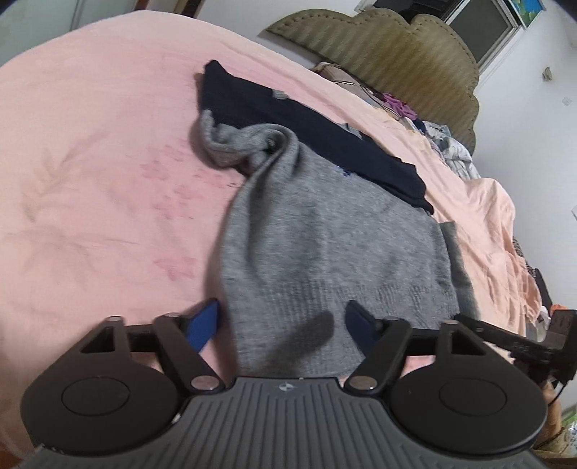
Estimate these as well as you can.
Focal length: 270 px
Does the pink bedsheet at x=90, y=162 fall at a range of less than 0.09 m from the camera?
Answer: no
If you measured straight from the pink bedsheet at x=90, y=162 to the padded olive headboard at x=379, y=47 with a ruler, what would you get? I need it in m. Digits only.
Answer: 1.829
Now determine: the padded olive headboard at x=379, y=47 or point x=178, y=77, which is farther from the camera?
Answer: padded olive headboard at x=379, y=47
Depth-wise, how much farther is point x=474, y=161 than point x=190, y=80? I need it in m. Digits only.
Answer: 1.863
